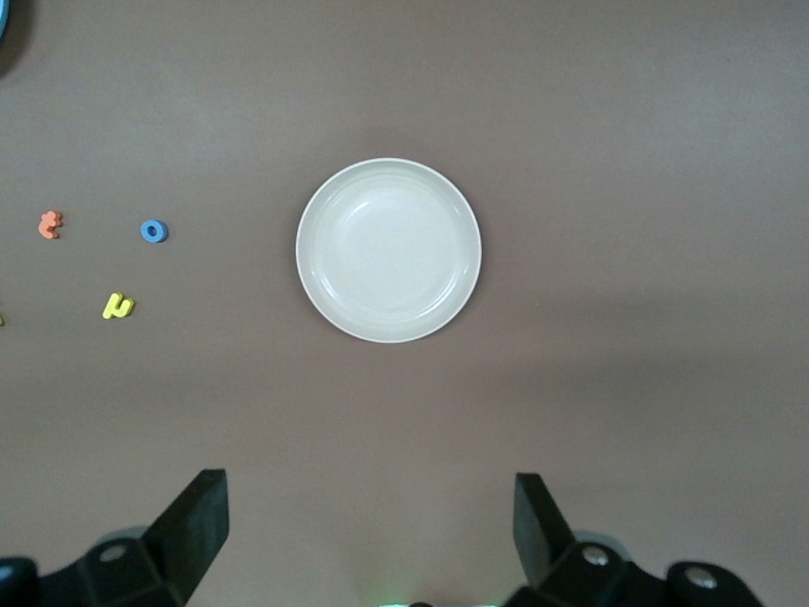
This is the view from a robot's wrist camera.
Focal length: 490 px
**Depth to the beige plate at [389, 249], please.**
54.3 centimetres

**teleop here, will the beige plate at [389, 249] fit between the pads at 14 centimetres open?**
No

